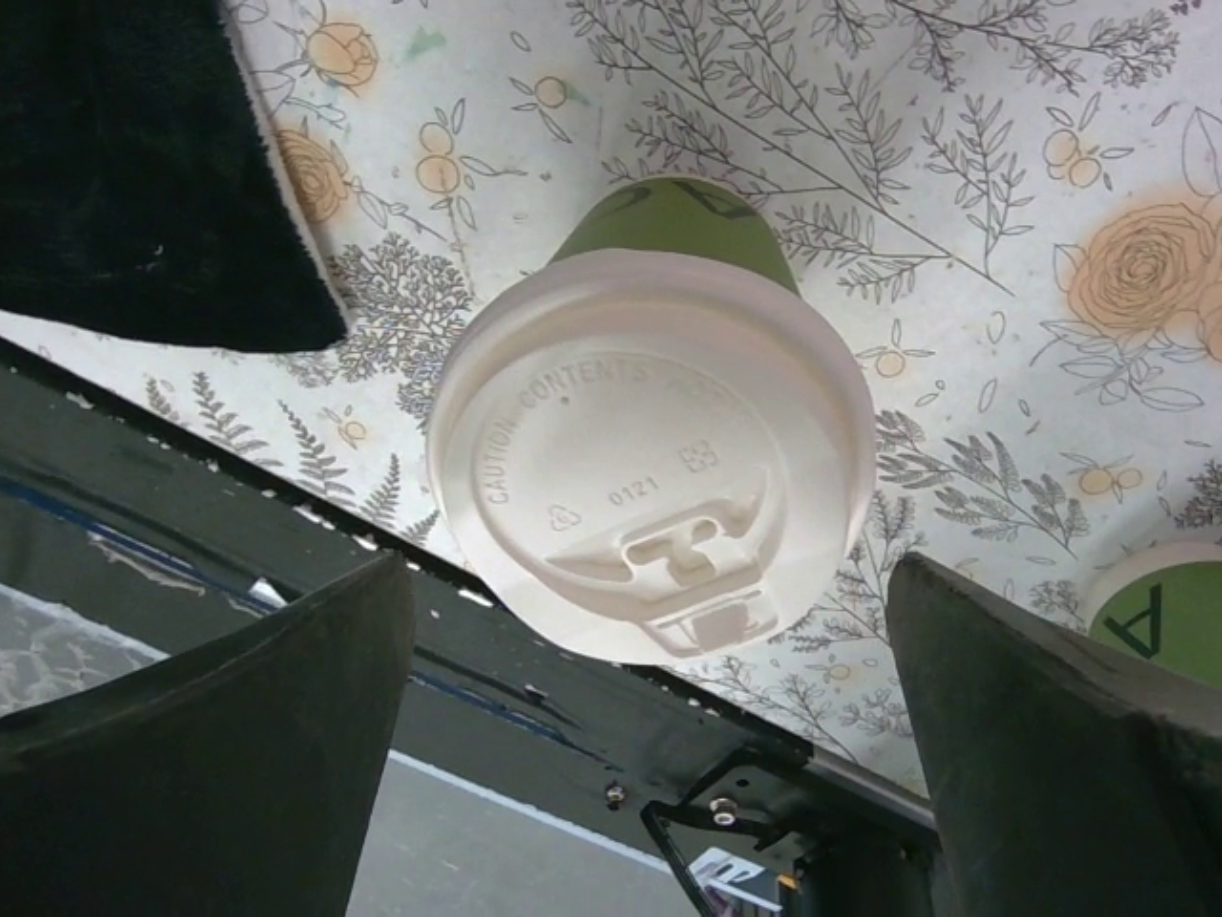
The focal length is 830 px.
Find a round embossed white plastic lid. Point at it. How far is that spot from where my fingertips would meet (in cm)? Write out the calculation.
Where the fingertips would meet: pixel (648, 570), depth ≈ 14.9 cm
Round embossed white plastic lid: pixel (653, 421), depth ≈ 14.8 cm
Forward = object depth − fingertip depth = 14.8 − 14.9 = -0.1 cm
Right of the fingertips ≈ 0.1 cm
Down from the fingertips ≈ -2.7 cm
Distance = √(forward² + right² + down²) = √((-0.1)² + 0.1² + (-2.7)²) = 2.7 cm
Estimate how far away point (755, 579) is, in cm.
16.4
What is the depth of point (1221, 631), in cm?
26.1
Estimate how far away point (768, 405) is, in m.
0.146
